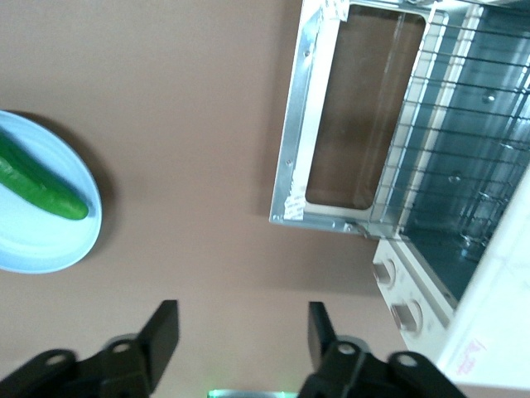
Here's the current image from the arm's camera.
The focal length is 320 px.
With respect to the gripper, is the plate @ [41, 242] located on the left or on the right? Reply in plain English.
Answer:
Left.
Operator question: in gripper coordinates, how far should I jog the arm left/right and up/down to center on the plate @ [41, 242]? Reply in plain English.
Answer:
It's 314 mm left and 45 mm down in the gripper's frame.
